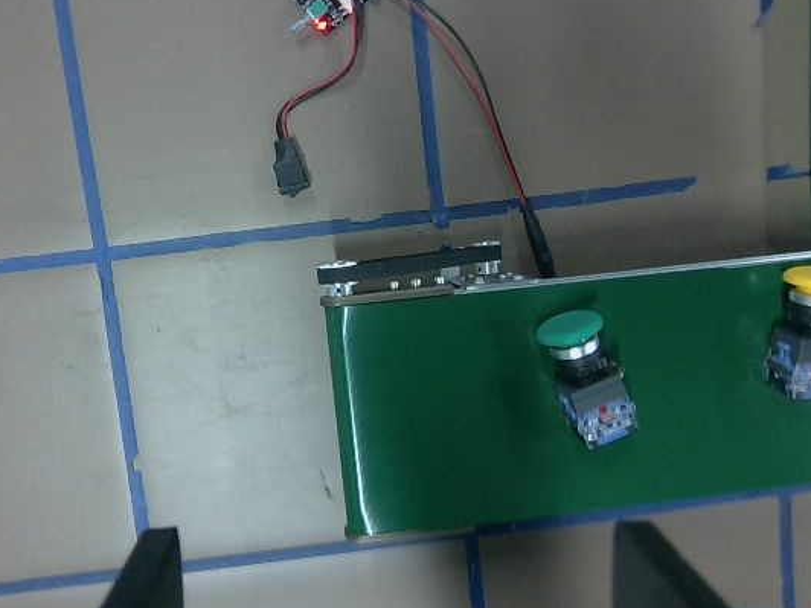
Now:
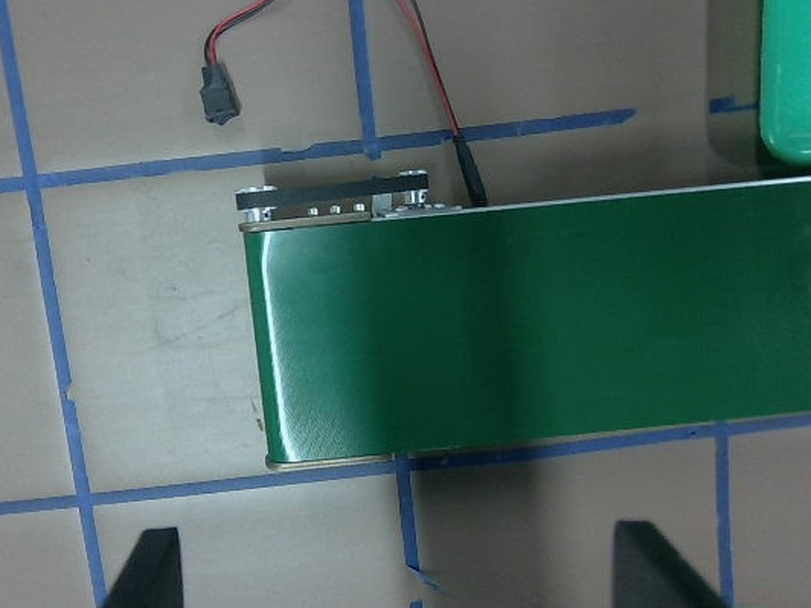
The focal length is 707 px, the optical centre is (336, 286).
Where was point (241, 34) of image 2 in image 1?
[313, 109]
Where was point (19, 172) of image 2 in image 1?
[89, 245]
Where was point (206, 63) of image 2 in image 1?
[278, 137]
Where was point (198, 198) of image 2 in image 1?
[268, 268]
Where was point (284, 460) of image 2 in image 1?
[363, 532]
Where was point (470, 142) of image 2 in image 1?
[537, 211]
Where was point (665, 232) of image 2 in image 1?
[739, 303]
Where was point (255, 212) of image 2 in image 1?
[337, 287]
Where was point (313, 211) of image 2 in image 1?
[394, 284]
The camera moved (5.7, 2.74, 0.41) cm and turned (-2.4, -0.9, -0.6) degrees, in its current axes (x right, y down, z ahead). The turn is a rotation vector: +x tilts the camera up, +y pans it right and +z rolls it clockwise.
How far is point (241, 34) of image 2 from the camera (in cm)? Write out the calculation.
In image 1: (313, 109)
Lens distortion: small
With the camera's turn undone = (313, 109) rotated by (2.4, 0.9, 0.6) degrees = (326, 77)
Shift in x = 326 - 241 = 85 px
Pixels from centre = 326 - 336 = -10 px
Depth = (focal length * move right - pixels from centre * move ahead) / shift = (707 * 5.7 - (-10) * 0.41) / 85 = (4029.9 - (-4.1)) / 85 = 4034 / 85 = 47.5 cm
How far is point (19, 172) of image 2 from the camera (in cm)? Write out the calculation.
In image 1: (89, 245)
Lens distortion: small
With the camera's turn undone = (89, 245) rotated by (2.4, 0.9, 0.6) degrees = (101, 213)
Shift in x = 101 - 19 = 82 px
Pixels from centre = 101 - 336 = -235 px
Depth = (focal length * move right - pixels from centre * move ahead) / shift = (707 * 5.7 - (-235) * 0.41) / 82 = (4029.9 - (-96.35)) / 82 = 4126.25 / 82 = 50.3 cm
